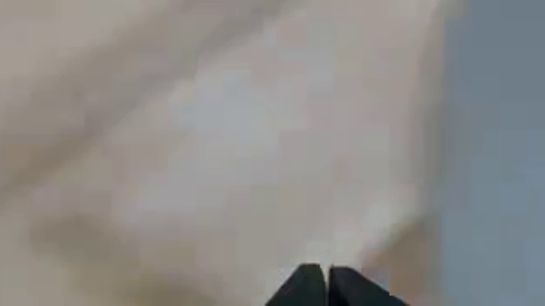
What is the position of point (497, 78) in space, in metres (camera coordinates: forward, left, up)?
(0.179, -0.072, 0.023)

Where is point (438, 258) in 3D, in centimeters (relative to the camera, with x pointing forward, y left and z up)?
(17.6, -5.3, -3.4)

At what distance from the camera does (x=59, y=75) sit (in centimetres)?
15.1

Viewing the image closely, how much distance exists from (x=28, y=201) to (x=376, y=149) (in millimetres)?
100

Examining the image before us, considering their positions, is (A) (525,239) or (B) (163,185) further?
(A) (525,239)

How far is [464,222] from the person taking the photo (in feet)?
0.581

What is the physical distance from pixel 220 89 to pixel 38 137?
50mm

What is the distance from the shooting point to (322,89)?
0.551ft

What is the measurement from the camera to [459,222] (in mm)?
177

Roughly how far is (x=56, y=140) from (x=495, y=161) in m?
0.132

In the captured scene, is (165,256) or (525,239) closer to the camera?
(165,256)

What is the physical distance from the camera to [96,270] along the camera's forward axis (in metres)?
0.153

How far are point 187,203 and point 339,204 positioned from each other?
0.149 feet

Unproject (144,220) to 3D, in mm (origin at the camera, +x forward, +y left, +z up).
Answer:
(156, 36, -19)

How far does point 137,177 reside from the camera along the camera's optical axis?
15.6 cm

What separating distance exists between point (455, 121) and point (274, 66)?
6.0cm

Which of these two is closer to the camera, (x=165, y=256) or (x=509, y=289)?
(x=165, y=256)

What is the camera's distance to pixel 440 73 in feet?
0.578

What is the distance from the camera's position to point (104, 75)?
0.154 m

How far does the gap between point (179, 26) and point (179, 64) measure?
0.034 feet

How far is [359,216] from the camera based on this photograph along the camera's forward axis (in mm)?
170
